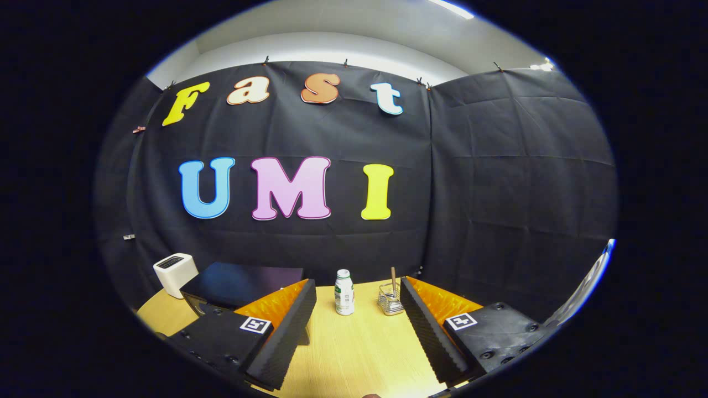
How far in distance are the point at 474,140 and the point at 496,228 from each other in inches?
22.05

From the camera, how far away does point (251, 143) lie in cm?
71.8

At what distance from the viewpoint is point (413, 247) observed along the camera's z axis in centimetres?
105.4

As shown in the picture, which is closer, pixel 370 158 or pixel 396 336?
pixel 396 336

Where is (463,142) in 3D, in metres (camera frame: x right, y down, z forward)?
(0.608, -0.424, 0.868)

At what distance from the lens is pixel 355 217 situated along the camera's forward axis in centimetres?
91.5

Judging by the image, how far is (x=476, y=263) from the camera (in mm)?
781

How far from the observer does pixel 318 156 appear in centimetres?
83.8

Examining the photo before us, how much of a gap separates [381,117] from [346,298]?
105.9cm

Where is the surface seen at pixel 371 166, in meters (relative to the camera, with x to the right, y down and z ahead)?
(0.070, -0.244, 0.936)

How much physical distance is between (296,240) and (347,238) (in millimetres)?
258

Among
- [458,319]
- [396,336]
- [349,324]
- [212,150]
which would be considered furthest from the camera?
[212,150]

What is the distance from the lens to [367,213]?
0.937 m

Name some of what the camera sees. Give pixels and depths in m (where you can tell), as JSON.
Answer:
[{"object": "little wire basket", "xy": [390, 301]}, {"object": "small white bottle", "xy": [344, 293], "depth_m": 0.511}, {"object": "small white box", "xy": [175, 273]}, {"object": "brown stick", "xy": [393, 279], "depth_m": 0.596}, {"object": "oven", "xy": [238, 287], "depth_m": 0.335}]

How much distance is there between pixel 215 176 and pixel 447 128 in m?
1.343

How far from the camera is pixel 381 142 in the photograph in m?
0.954

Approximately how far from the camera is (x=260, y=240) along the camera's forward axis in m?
0.756

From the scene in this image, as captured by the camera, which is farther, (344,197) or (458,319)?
(344,197)
